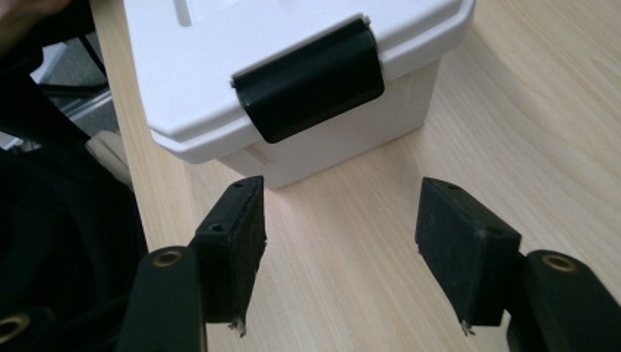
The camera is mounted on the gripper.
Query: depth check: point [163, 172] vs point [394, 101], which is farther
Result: Point [163, 172] lies farther out.
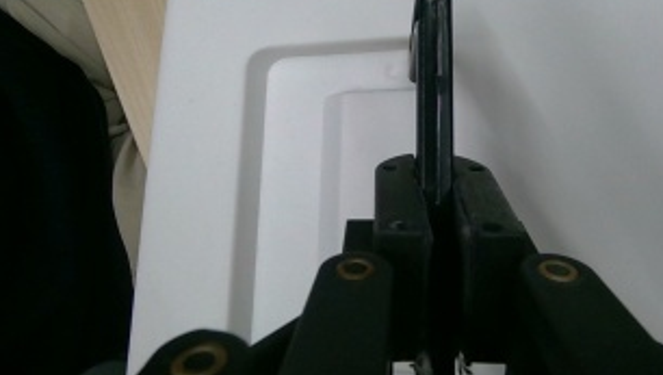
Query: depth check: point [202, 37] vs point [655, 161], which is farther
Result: Point [202, 37] lies farther out.
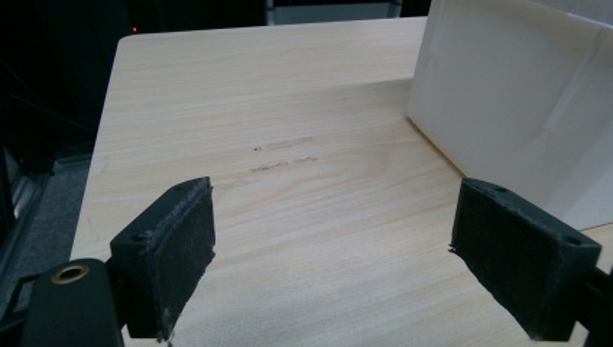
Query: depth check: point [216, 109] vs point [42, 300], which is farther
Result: Point [216, 109] lies farther out.
